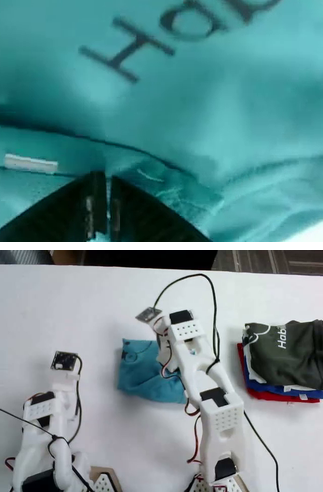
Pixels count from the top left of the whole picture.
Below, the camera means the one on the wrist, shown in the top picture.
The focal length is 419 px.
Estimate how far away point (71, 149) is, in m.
0.142
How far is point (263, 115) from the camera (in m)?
0.132
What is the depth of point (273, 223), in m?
0.153
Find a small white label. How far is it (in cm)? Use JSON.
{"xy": [31, 164], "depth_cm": 14.5}
